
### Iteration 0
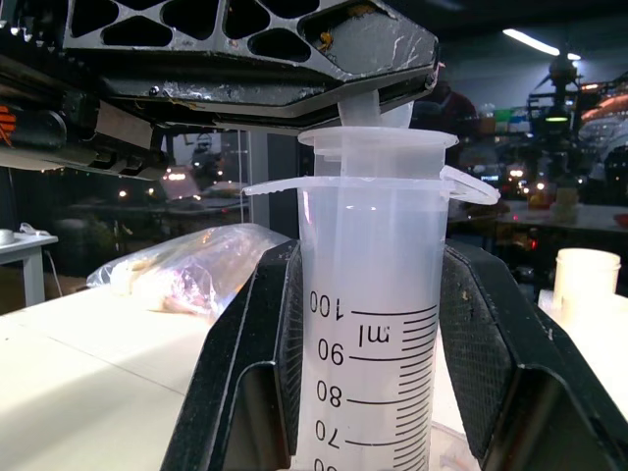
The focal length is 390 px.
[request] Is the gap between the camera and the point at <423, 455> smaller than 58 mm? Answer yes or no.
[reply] no
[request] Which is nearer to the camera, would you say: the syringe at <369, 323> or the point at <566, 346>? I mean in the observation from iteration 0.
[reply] point at <566, 346>
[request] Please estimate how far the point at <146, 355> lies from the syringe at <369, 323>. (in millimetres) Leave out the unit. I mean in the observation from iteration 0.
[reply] 441

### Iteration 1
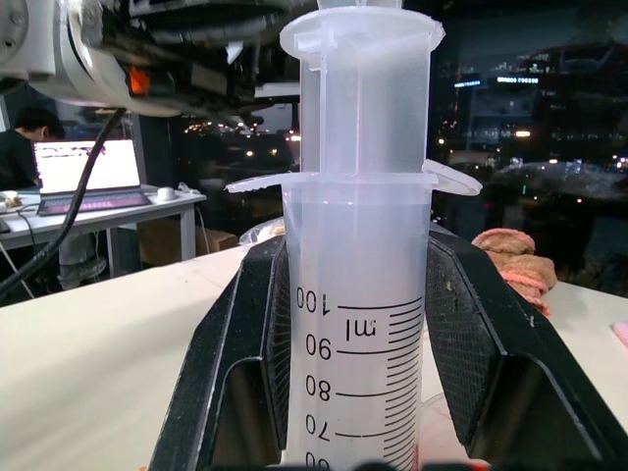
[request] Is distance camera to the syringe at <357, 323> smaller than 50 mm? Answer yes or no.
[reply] no
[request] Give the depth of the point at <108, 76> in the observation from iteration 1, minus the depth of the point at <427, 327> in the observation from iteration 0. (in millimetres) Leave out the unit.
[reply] 67
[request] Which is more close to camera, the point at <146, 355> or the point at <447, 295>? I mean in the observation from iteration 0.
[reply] point at <447, 295>
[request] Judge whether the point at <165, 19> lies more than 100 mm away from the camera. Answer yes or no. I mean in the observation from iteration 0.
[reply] no
